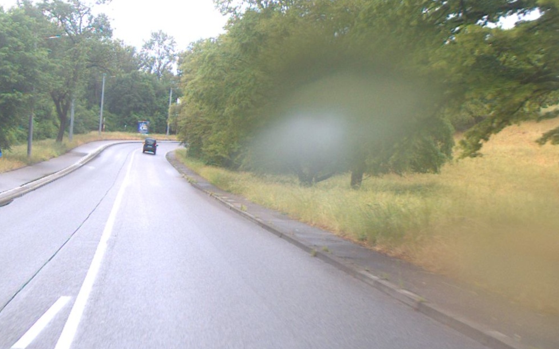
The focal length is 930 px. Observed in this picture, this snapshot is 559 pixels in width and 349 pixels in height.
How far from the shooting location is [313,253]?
16.6 meters

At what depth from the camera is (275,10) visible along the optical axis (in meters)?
48.1

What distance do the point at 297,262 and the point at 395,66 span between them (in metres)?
3.76

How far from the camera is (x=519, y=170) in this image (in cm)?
7980

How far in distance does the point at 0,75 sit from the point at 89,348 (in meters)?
53.7

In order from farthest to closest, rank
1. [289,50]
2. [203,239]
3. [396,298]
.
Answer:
[289,50], [203,239], [396,298]

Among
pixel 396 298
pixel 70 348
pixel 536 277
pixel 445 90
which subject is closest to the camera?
pixel 70 348

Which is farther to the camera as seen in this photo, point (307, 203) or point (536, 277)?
point (307, 203)

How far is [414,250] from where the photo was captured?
15.5 meters

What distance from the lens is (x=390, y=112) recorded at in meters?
16.3

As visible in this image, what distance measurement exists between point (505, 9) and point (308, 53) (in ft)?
91.2

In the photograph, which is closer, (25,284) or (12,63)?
(25,284)

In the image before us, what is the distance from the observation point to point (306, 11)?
4640 cm

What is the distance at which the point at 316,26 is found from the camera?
150 ft

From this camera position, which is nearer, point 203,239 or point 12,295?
point 12,295

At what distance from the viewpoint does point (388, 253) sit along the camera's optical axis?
16.6 metres

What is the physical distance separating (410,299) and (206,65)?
37.5 metres

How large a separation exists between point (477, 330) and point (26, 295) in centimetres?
521

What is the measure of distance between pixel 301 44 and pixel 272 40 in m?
1.64

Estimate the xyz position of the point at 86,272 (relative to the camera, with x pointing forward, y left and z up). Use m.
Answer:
(13.22, 2.77, -1.34)

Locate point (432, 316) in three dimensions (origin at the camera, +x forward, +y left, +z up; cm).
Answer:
(990, -162, -143)

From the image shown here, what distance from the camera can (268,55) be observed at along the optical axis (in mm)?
46088

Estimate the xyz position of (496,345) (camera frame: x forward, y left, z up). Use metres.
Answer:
(8.29, -1.92, -1.45)
